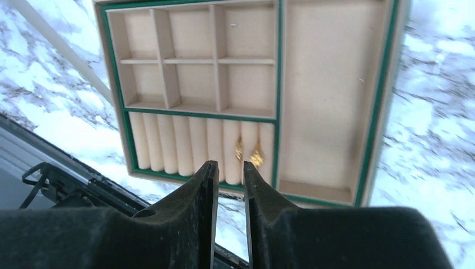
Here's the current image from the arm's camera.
Compute the depth of the box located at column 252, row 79 in camera coordinates. Roughly is fine.
195 mm
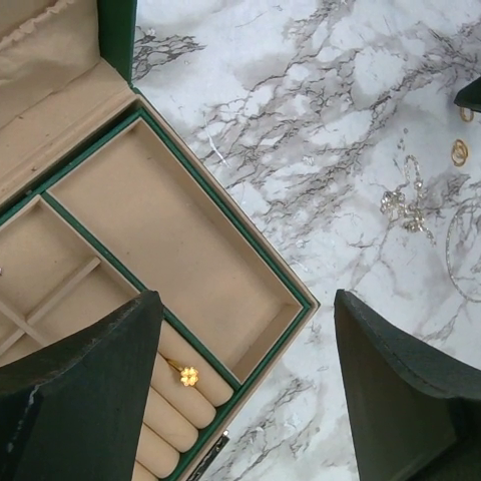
Compute the depth of the box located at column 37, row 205 in camera coordinates. Roughly is fine.
207 mm
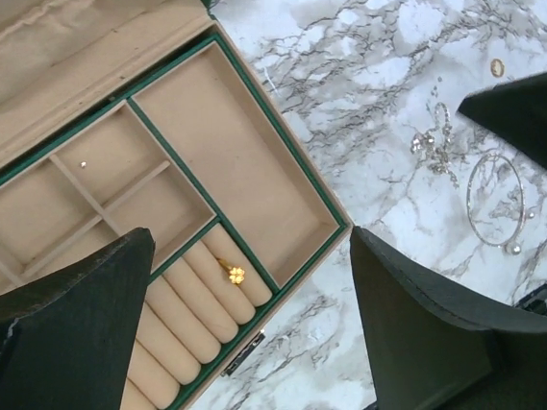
Compute the depth of the box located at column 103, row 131 in camera coordinates. Roughly is fine.
229 mm
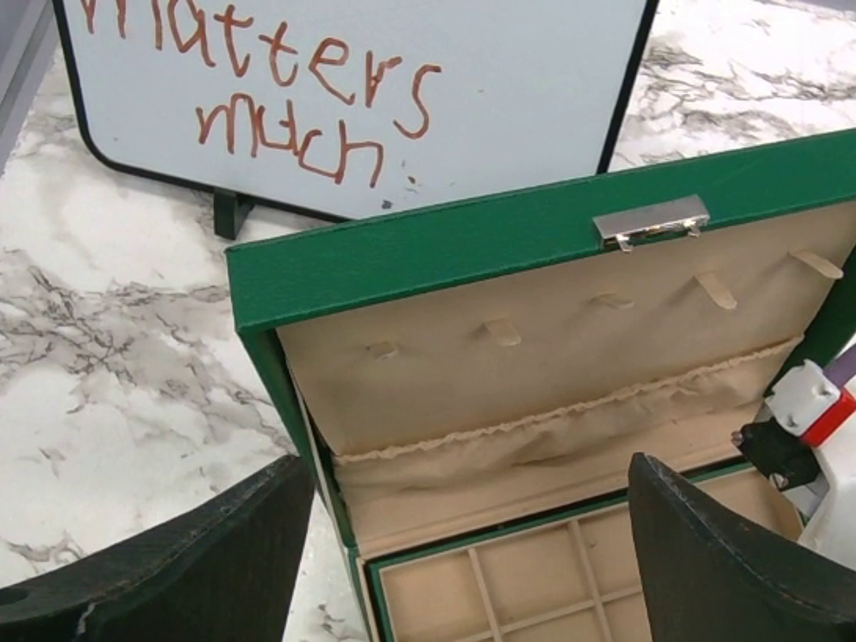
Compute the depth of the whiteboard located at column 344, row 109 in camera coordinates. Roughly is fine.
362 mm
